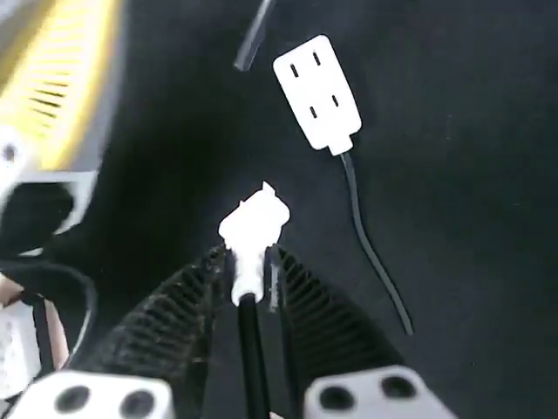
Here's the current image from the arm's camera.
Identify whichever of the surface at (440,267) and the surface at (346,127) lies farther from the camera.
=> the surface at (440,267)
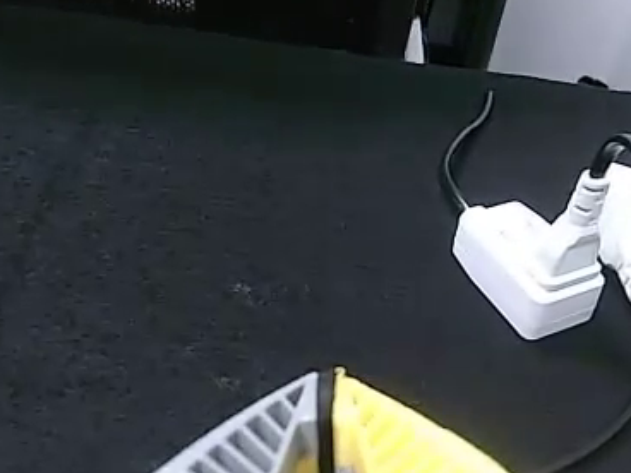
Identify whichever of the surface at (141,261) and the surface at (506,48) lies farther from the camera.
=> the surface at (506,48)
